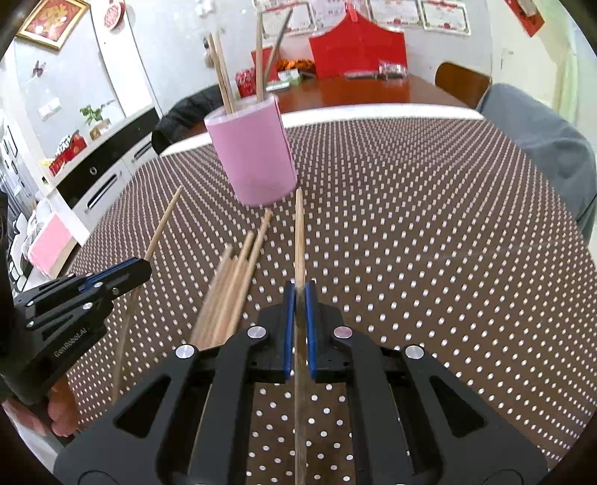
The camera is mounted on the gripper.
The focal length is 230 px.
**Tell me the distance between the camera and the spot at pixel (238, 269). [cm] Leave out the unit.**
19.9

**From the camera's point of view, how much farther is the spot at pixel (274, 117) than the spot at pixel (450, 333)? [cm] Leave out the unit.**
9.0

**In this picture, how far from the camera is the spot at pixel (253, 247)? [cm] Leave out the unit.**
21.4

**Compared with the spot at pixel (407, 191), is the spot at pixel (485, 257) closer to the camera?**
Yes

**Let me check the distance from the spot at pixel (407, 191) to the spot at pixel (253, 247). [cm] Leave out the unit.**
17.1

